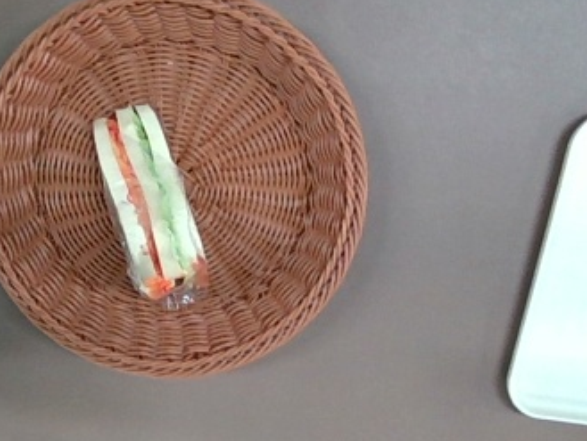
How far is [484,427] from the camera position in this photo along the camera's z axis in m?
0.623

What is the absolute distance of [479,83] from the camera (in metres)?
0.567

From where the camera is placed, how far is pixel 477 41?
56.1 cm

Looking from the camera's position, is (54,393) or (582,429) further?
(582,429)

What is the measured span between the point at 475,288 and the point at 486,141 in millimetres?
122

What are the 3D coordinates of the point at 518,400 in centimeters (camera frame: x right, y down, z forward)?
(19.4, 15.7, 61.4)

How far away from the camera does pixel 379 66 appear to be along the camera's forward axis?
0.557 metres

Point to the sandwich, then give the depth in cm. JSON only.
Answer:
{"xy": [148, 206], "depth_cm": 46.8}

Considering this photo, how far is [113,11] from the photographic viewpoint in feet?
1.591

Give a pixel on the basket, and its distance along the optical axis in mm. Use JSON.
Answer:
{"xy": [33, 88], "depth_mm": 500}

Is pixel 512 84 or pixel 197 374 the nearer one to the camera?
pixel 197 374

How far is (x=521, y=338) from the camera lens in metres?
0.606

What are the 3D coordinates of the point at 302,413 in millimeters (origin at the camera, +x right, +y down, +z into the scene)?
(7, 170, 605)

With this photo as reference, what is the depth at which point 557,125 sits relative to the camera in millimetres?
579

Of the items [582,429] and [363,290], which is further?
[582,429]

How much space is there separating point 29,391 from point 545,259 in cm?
45.3

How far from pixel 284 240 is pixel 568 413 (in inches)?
11.70

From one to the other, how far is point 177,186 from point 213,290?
0.376 feet

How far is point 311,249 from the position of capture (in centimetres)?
54.5
